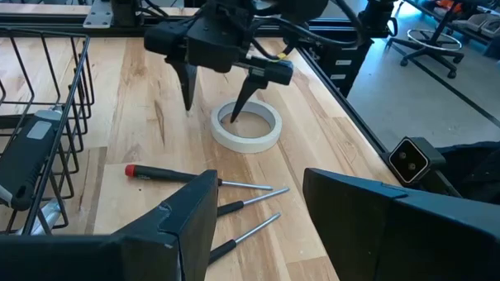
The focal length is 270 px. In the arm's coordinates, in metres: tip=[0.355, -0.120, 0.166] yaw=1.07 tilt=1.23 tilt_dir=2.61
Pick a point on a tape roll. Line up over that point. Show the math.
Tape roll: at (246, 126)
Where the gripper would land: below the image
Offset right in the image ≈ 0.016 m
Offset up in the image ≈ 0.239 m
Image right, in the arm's axes = (cos(yaw), sin(yaw)) = (cos(1.07), sin(1.07)) = (0.480, 0.877)
Image up, in the arm's axes = (-sin(yaw), cos(yaw)) = (-0.877, 0.480)
Move = offset right * image right + offset up * image up = 0.016 * (0.480, 0.877) + 0.239 * (-0.877, 0.480) = (-0.202, 0.129) m
Target = tip + move = (0.355, -0.120) + (-0.202, 0.129) = (0.153, 0.009) m
Length of the move = sqrt((-0.202)^2 + 0.129^2) = 0.240 m
Already lined up (within 0.02 m)? 0.240 >= 0.02, so no
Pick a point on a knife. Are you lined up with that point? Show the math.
Knife: at (22, 144)
Where the gripper would land: below the image
Offset right in the image ≈ -0.212 m
Offset up in the image ≈ 0.120 m
Image right, in the arm's axes = (cos(yaw), sin(yaw)) = (cos(1.07), sin(1.07)) = (0.480, 0.877)
Image up, in the arm's axes = (-sin(yaw), cos(yaw)) = (-0.877, 0.480)
Move = offset right * image right + offset up * image up = -0.212 * (0.480, 0.877) + 0.120 * (-0.877, 0.480) = (-0.207, -0.128) m
Target = tip + move = (0.355, -0.120) + (-0.207, -0.128) = (0.148, -0.248) m
Length of the move = sqrt((-0.207)^2 + (-0.128)^2) = 0.243 m
Lined up (within 0.02 m)? 0.243 >= 0.02, so no
